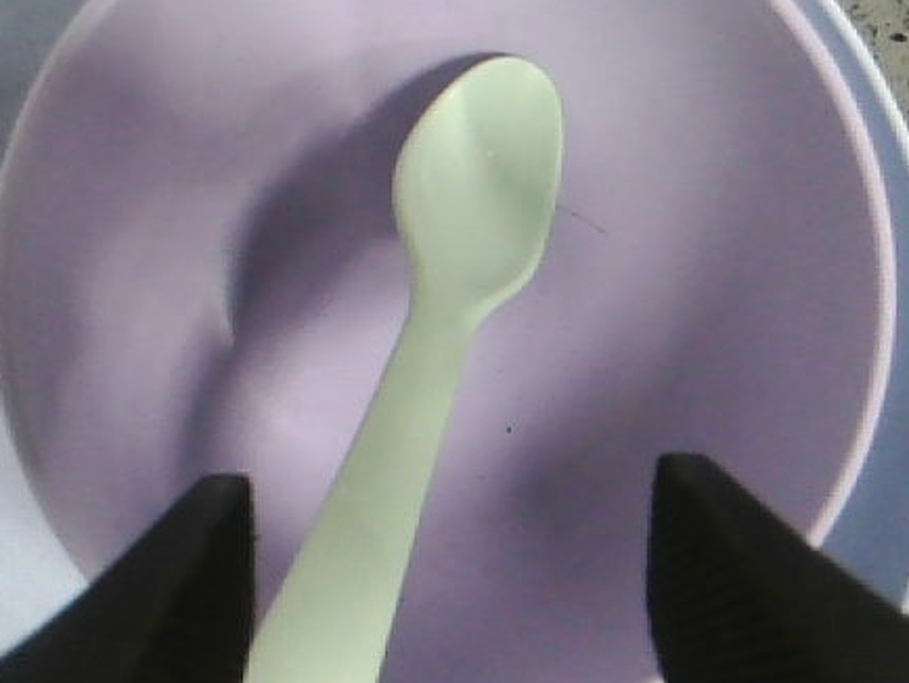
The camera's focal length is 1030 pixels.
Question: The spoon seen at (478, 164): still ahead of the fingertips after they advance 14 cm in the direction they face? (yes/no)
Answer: no

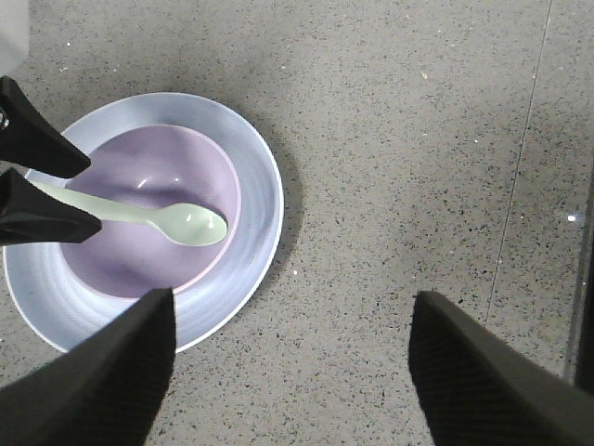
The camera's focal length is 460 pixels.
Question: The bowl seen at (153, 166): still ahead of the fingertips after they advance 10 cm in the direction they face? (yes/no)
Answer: yes

